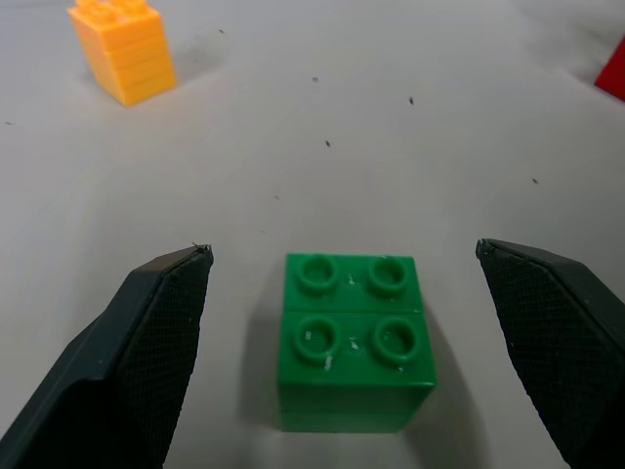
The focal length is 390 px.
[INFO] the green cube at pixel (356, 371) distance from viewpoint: 8.2 cm.
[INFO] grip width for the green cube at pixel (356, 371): 3.2 cm.
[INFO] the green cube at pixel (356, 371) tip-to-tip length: 4.6 cm.
